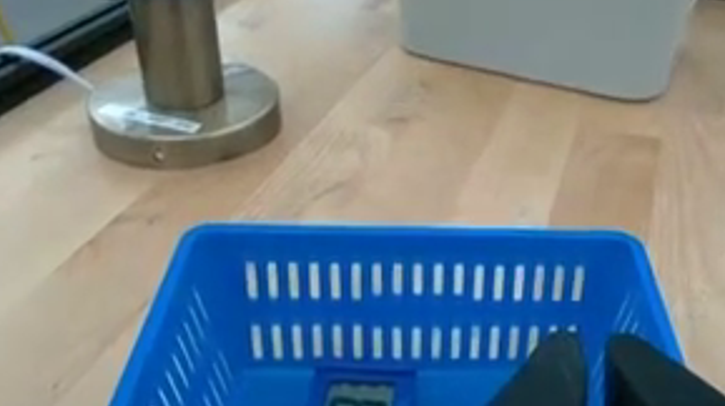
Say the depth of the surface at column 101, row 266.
0.366 metres
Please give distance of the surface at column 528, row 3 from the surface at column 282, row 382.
0.292 metres
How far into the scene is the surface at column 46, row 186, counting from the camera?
0.421 metres
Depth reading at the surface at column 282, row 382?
0.302 metres
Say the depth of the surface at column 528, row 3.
0.486 metres
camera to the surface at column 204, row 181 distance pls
0.421 metres
